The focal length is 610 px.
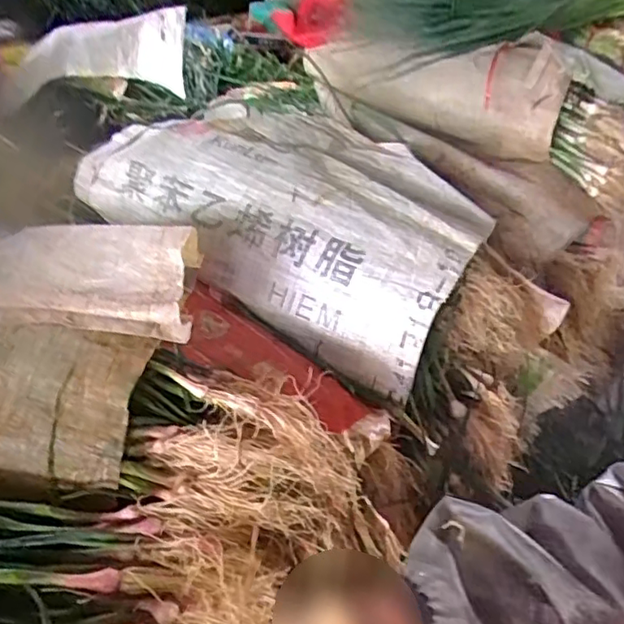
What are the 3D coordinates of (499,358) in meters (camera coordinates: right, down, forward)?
(0.230, 0.057, 0.756)

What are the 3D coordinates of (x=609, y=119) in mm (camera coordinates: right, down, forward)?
(473, -305, 976)

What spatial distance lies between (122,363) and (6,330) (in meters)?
0.133

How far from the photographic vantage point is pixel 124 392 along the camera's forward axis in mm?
510

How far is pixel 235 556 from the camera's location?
46.4 centimetres

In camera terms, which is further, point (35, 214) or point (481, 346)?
point (35, 214)

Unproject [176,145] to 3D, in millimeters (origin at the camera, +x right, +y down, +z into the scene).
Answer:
(-172, -212, 780)

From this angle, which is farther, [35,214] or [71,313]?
[35,214]

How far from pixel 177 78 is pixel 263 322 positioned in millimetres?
1515

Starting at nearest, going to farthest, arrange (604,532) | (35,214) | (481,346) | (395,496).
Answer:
(604,532) < (395,496) < (481,346) < (35,214)

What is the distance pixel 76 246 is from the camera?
599 millimetres

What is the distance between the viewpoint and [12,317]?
1.900 ft

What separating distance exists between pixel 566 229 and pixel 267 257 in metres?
0.491

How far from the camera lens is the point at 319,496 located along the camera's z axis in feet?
1.689

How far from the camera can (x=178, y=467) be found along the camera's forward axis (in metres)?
0.494

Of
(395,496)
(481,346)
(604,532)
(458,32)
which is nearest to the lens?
(604,532)

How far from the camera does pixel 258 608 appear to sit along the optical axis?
0.464m

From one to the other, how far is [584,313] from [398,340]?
1.479ft

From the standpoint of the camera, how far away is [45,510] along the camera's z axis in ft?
1.562

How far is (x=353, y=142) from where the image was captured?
0.886 m

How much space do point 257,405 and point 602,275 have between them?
26.42 inches

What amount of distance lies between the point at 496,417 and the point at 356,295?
23.1cm

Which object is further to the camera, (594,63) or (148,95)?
(148,95)
